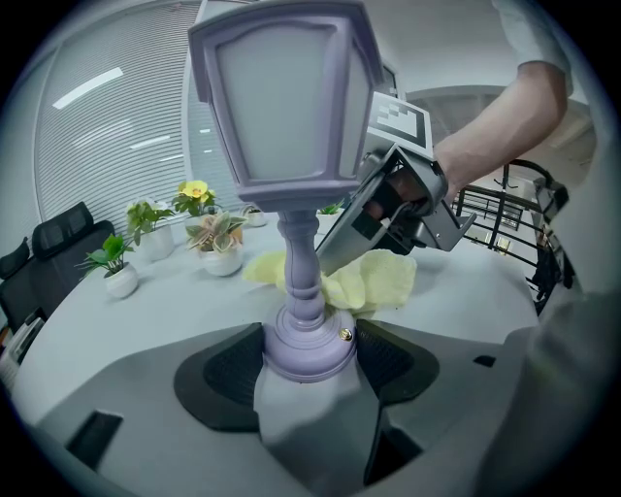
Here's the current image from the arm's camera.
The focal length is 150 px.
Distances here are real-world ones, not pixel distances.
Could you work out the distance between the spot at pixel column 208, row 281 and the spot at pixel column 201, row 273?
Close to 4 cm.

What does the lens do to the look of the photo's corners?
The wide fisheye-style view leaves the corners dark.

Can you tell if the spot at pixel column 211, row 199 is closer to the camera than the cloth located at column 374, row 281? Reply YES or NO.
NO

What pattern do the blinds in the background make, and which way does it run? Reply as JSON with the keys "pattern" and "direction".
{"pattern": "stripes", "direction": "horizontal"}

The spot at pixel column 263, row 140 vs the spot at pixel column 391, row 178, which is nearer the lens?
The spot at pixel column 263, row 140 is the nearer one.

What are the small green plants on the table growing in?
White pots

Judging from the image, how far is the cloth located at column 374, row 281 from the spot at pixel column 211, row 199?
I get 40 cm.

